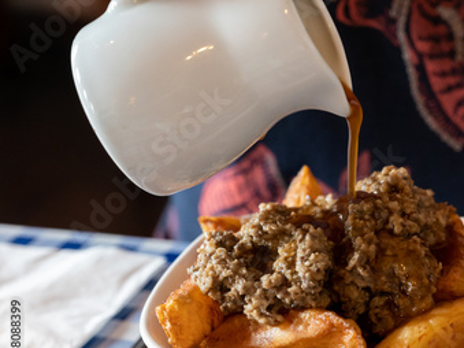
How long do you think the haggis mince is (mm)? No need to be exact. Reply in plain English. I'd say 113 mm.
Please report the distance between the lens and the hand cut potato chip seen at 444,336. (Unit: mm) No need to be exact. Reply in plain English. Looks like 466 mm.
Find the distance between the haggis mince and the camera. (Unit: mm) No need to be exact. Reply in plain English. 508 mm or so.
